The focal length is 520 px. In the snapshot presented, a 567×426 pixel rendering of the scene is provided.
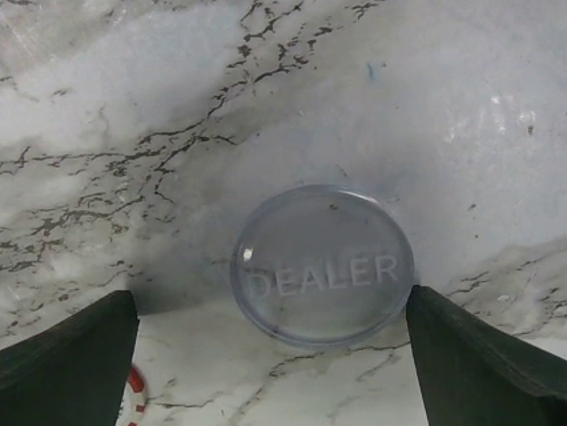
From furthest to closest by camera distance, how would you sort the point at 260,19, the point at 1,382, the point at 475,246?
the point at 475,246
the point at 260,19
the point at 1,382

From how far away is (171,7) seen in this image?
0.395 ft

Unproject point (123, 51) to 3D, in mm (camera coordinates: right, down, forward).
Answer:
(-38, -38, 125)

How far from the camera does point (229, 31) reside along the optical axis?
12.2 cm

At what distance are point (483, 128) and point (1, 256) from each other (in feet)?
0.44

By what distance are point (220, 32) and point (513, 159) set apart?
7.9 cm

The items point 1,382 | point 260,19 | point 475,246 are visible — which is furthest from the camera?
point 475,246

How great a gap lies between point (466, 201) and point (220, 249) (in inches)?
2.67

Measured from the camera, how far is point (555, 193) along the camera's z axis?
137 millimetres

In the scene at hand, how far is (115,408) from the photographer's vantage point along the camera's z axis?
0.13 meters

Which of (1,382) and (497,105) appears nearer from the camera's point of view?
(1,382)

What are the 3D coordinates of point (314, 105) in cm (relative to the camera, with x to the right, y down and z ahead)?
(0.8, -2.6, 12.9)

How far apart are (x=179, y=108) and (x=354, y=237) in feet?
0.19

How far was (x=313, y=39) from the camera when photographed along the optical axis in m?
0.12

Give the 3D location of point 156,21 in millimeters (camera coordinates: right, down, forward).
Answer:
(-29, -44, 122)

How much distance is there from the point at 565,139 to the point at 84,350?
0.411 feet

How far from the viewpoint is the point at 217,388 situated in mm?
166

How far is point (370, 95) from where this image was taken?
0.13 metres

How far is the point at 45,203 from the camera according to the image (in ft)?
0.46

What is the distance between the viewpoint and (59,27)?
0.12 metres

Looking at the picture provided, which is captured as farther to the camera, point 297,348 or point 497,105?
point 297,348

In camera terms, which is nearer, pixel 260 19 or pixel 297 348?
pixel 260 19

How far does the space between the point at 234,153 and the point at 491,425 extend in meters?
0.09
